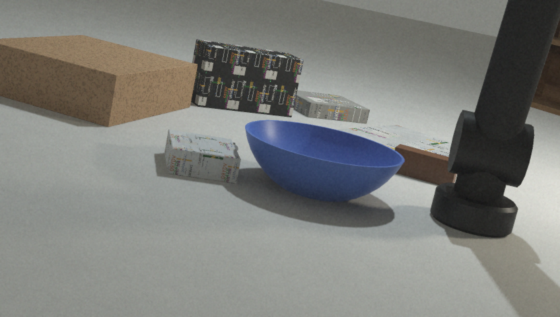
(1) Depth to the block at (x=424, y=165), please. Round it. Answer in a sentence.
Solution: From the lens, the block at (x=424, y=165) is about 46 inches away.
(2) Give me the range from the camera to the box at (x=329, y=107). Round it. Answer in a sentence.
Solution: The range from the camera to the box at (x=329, y=107) is 57 inches.
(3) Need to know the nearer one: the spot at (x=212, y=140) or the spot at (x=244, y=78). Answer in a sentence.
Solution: Between the spot at (x=244, y=78) and the spot at (x=212, y=140), the nearer to the camera turns out to be the spot at (x=212, y=140).
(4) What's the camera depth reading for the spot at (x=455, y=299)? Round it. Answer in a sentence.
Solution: As far as I can tell, the spot at (x=455, y=299) is 29 inches from the camera.
